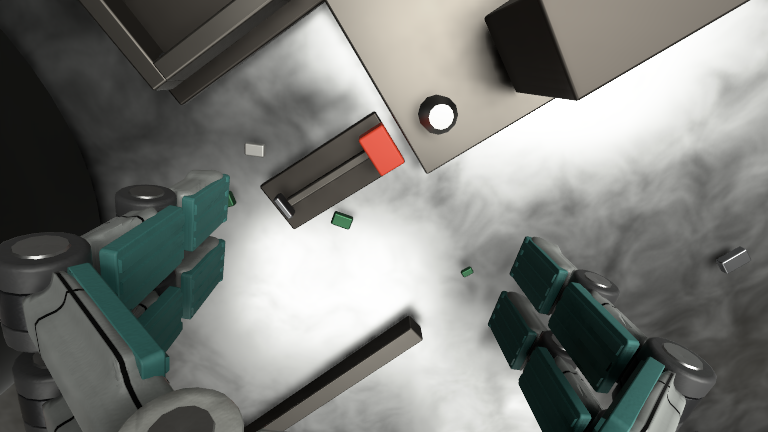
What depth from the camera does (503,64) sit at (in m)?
0.259

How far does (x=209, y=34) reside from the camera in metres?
0.228

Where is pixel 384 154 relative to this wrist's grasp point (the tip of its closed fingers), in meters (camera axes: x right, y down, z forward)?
(0.005, -0.064, 0.118)

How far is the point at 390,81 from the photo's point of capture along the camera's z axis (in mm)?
260

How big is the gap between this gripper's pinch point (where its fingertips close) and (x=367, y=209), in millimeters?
186

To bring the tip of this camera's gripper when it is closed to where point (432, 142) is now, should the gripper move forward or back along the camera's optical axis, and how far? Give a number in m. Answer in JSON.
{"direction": "forward", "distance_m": 0.131}

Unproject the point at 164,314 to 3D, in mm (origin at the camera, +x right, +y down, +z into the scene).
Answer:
(-64, 29, 101)

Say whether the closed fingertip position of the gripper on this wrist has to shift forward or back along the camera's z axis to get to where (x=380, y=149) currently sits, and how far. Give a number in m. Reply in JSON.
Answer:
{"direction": "forward", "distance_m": 0.116}

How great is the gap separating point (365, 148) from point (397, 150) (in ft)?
0.080

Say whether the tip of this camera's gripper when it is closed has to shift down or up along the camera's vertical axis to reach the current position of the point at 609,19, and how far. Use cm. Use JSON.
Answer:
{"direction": "up", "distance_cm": 11.5}

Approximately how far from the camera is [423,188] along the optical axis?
12.81 inches

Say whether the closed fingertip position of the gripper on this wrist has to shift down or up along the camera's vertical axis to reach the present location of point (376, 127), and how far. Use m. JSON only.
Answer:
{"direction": "up", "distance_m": 0.084}

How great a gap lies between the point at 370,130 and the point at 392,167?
33 mm

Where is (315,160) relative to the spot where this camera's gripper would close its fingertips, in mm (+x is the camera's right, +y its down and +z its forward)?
(-53, -65, 148)

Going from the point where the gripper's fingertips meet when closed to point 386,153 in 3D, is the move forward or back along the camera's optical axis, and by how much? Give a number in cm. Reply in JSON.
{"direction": "forward", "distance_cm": 11.7}

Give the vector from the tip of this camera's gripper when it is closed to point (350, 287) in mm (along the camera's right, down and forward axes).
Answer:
(-30, 58, 217)

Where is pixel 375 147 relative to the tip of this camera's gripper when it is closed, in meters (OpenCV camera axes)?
(-0.002, -0.069, 0.115)

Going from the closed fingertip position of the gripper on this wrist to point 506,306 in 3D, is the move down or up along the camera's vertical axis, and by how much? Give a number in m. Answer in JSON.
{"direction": "down", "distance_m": 0.021}

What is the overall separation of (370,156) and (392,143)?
1.9 centimetres

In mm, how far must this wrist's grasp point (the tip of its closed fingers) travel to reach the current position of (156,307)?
78
